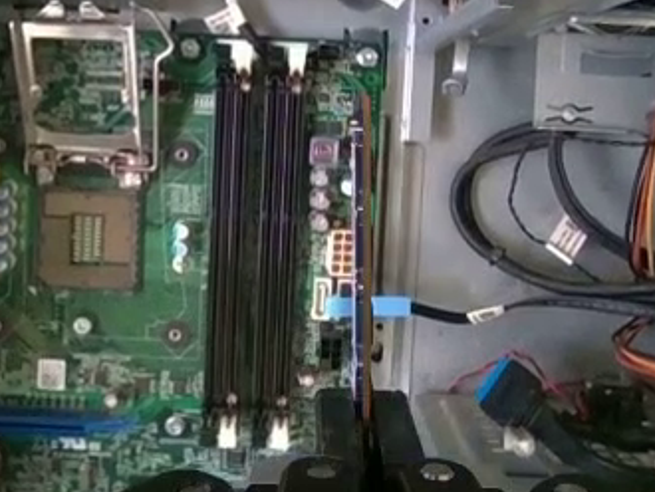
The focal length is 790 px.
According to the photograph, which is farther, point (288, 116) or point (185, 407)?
point (185, 407)

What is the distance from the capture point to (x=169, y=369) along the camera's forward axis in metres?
0.334

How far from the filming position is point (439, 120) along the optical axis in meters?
0.336

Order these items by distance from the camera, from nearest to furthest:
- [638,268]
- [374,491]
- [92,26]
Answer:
[374,491]
[92,26]
[638,268]

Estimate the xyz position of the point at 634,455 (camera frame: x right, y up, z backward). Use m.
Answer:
(0.110, -0.074, -0.290)

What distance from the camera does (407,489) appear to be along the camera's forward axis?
115 mm

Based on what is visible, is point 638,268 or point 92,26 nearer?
point 92,26

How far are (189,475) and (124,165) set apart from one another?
22.0 centimetres

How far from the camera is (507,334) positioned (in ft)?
1.149

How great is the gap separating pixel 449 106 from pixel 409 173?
34 millimetres

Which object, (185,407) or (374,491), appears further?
(185,407)

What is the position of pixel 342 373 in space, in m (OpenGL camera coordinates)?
(0.006, -0.053, -0.336)

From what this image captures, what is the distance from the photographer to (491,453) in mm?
291

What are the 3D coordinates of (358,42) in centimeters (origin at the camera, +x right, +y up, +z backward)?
(1.3, 8.3, -31.6)

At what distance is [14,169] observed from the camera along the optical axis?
0.318 meters

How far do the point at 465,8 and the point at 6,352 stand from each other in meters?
0.235

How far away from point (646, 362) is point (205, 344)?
0.175 m

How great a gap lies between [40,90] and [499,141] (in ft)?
0.621

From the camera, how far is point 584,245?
342mm

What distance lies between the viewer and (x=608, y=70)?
279mm

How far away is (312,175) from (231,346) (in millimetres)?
78

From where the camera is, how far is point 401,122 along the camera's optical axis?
33.0 cm

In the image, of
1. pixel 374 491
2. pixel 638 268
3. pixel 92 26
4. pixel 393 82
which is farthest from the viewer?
pixel 393 82
